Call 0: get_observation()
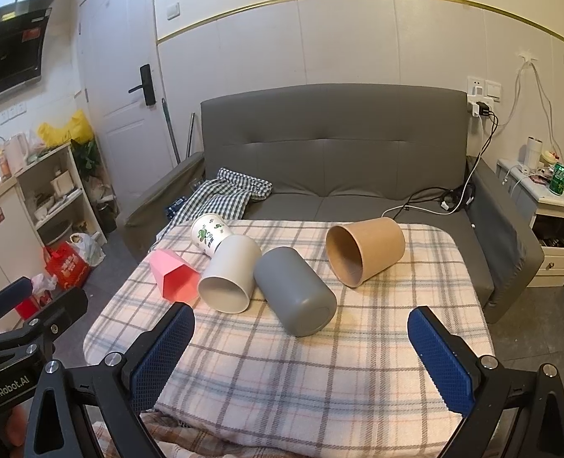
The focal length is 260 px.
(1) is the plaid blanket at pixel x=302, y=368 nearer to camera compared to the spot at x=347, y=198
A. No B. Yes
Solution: B. Yes
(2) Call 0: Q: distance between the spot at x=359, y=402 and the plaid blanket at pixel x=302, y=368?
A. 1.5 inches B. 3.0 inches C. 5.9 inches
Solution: B. 3.0 inches
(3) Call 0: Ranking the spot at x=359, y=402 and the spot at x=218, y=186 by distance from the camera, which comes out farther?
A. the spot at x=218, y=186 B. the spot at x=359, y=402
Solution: A. the spot at x=218, y=186
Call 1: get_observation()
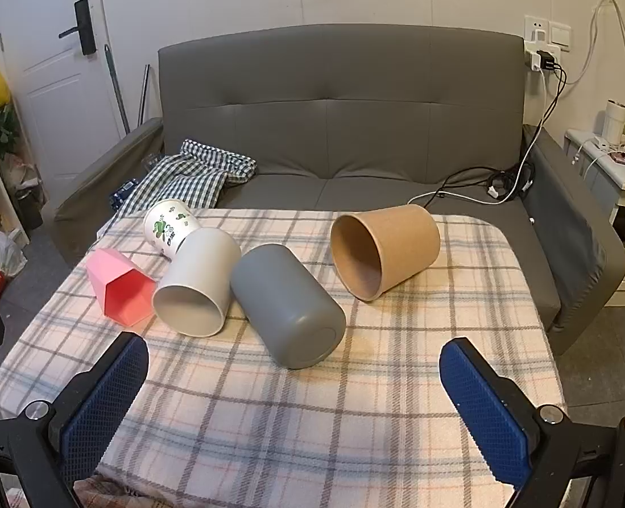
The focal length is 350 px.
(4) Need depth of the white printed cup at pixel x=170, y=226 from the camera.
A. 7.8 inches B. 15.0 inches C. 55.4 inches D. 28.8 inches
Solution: B. 15.0 inches
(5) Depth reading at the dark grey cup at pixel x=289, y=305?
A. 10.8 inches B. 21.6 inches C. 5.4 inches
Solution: A. 10.8 inches
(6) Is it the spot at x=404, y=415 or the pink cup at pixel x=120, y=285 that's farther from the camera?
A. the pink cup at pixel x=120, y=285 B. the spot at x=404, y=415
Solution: A. the pink cup at pixel x=120, y=285
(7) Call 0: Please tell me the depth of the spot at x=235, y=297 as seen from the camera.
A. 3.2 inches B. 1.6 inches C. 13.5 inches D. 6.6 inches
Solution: C. 13.5 inches
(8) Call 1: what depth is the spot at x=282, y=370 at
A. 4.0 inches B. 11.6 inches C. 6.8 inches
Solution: B. 11.6 inches
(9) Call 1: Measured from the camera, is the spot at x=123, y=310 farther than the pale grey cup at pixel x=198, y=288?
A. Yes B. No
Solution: A. Yes
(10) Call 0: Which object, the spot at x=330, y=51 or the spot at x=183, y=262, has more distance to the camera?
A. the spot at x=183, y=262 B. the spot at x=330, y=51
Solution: B. the spot at x=330, y=51
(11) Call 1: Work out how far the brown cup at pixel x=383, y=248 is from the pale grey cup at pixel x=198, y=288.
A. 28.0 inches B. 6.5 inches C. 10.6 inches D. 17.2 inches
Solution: B. 6.5 inches
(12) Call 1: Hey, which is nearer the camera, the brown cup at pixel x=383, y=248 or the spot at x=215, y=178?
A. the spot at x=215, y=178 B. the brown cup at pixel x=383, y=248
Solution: B. the brown cup at pixel x=383, y=248
